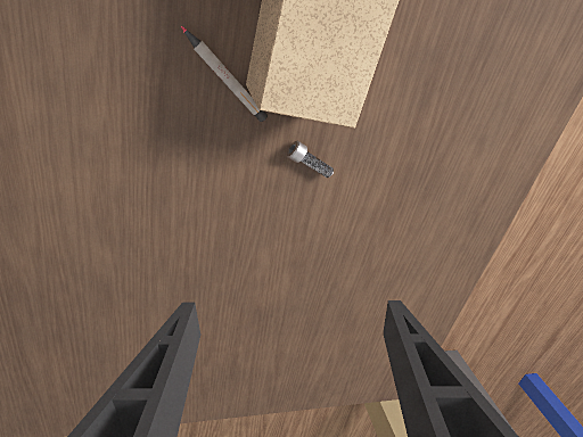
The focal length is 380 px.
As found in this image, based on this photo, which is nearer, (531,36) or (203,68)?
(203,68)

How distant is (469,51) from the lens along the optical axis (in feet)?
1.20

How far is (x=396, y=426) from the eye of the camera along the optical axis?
1.62 m

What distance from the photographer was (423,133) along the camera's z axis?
1.318 feet

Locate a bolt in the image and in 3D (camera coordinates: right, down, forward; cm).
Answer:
[308,158], at (1.6, -5.8, 37.2)

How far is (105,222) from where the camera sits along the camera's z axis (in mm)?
374

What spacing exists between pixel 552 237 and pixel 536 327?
0.64 m

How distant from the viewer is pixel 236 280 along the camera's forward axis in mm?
452

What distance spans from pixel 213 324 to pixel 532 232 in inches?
62.26

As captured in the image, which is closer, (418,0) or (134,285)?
(418,0)

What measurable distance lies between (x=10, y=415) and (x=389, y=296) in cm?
51.5

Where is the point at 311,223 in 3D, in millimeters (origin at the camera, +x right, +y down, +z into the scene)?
(22, 6, 432)

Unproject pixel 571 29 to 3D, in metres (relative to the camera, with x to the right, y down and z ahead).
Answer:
(0.274, -0.186, 0.376)

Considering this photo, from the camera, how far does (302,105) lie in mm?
279

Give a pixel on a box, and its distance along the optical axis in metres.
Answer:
(318,57), 0.264 metres

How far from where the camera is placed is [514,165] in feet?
1.49

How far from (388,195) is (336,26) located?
0.726 feet

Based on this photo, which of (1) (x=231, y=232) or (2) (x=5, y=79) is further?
(1) (x=231, y=232)

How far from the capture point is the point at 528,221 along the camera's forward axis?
1566 mm

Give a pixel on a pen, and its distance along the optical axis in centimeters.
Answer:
(224,75), 31.8 centimeters
